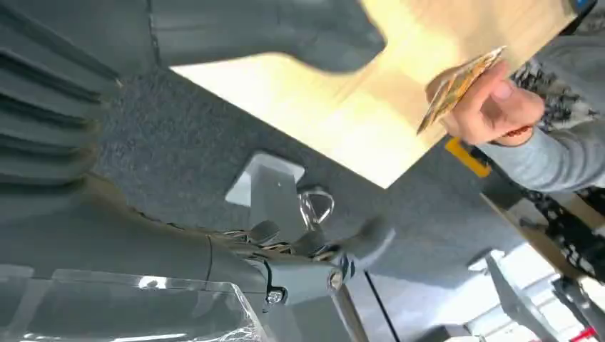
Q: Give the depth of the point at [106, 152] relative to the camera.
A: Its depth is about 1.173 m.
Q: Give the depth of the point at [145, 139] relative to the camera.
A: Its depth is about 1.186 m.
Q: Give the depth of the point at [380, 172] relative to the camera.
A: Its depth is about 0.550 m.
Q: Give the depth of the point at [380, 102] relative to the camera.
A: Its depth is about 0.443 m.
Q: Give the depth of the point at [291, 193] relative to the camera.
A: Its depth is about 1.368 m.
